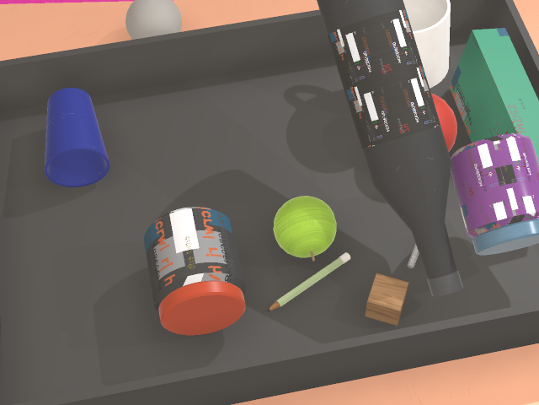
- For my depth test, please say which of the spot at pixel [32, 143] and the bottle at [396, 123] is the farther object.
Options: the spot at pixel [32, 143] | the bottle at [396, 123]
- the spot at pixel [32, 143]
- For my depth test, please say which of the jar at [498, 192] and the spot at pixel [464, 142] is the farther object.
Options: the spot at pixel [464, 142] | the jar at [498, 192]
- the spot at pixel [464, 142]
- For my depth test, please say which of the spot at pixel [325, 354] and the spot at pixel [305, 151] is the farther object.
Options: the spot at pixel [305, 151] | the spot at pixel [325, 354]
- the spot at pixel [305, 151]
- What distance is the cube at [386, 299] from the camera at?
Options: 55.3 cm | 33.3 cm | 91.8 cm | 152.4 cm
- 91.8 cm
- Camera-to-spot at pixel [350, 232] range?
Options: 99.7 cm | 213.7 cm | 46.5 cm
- 99.7 cm
